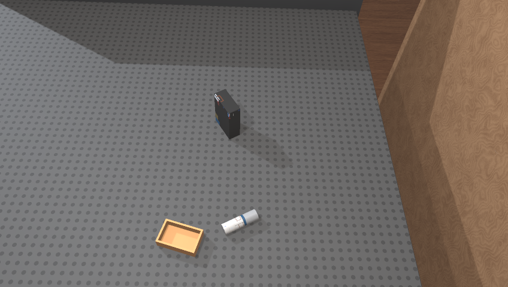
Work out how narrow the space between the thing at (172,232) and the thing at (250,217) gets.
3.4 cm
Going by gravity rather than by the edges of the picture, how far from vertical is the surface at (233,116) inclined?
0°
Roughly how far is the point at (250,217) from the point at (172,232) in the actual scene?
14.8 cm
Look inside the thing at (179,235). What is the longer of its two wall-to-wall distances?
6.7 cm
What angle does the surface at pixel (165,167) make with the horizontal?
0°
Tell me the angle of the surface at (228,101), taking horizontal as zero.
0°
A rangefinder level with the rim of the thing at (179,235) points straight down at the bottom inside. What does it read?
1.7 cm
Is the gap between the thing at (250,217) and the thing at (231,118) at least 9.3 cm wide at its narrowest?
Yep
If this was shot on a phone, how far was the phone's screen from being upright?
54°
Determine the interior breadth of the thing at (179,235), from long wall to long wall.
3.9 cm
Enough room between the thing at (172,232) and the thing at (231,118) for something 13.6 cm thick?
Yep
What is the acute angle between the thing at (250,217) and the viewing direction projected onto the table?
59°
